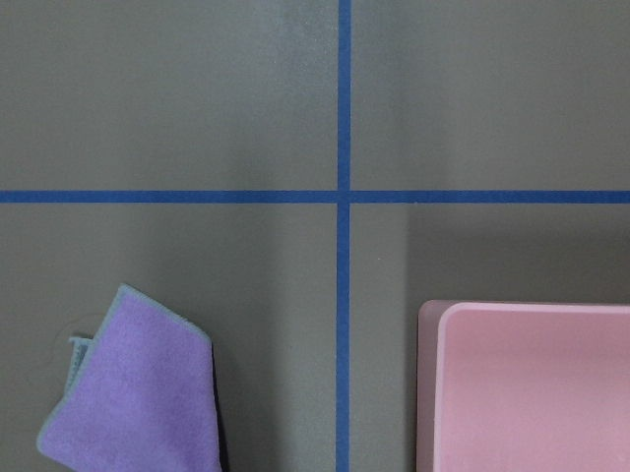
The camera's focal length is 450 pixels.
estimated depth of the point at (406, 298) (cm): 35
the point at (590, 162) distance to camera (cm): 35
d(the point at (418, 252), the point at (406, 298)) (cm): 4
the point at (166, 76) distance from lens (cm): 36
camera-to-point at (176, 46) distance (cm): 36
the point at (30, 360) / the point at (590, 162) distance (cm): 47
